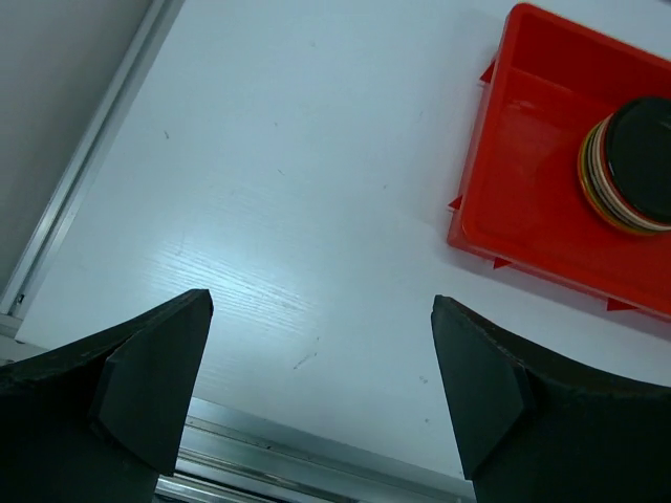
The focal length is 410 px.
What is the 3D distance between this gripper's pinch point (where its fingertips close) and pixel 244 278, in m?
0.28

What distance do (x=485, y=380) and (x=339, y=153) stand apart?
0.39 metres

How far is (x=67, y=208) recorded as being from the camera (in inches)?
16.27

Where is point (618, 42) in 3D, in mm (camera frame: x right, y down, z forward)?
(317, -239, 457)

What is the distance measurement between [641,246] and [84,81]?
26.29 inches

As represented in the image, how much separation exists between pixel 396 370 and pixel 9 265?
40.2 centimetres

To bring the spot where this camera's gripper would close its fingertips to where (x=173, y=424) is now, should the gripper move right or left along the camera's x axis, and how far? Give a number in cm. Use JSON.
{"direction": "left", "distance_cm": 4.1}

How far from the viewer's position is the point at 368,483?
1.313 feet

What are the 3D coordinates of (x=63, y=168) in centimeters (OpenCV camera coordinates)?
(-28.7, -9.2, 43.0)

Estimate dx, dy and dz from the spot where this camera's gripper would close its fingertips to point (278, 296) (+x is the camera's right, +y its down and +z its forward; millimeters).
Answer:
(-52, 25, 272)

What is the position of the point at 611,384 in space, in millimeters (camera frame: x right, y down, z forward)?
(47, 22, 69)

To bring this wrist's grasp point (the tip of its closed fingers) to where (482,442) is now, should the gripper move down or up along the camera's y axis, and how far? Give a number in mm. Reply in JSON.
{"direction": "down", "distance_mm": 28}

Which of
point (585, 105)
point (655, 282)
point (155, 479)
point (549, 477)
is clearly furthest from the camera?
point (585, 105)

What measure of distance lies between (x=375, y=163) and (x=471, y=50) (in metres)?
0.21

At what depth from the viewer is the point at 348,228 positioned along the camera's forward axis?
0.45m

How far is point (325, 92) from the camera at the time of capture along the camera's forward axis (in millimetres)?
473

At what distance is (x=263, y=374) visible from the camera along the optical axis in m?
0.41

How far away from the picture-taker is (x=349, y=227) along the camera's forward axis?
1.464ft

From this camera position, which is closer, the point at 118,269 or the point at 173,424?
the point at 173,424

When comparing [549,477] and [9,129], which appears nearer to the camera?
[549,477]

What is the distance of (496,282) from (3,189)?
0.51 metres

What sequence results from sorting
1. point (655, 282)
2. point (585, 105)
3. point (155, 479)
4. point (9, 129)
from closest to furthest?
point (155, 479) < point (9, 129) < point (655, 282) < point (585, 105)

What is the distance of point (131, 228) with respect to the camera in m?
0.41

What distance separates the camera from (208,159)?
43.8cm

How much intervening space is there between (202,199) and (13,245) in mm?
191

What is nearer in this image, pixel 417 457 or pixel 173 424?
pixel 173 424

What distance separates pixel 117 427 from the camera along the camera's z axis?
8.8 centimetres
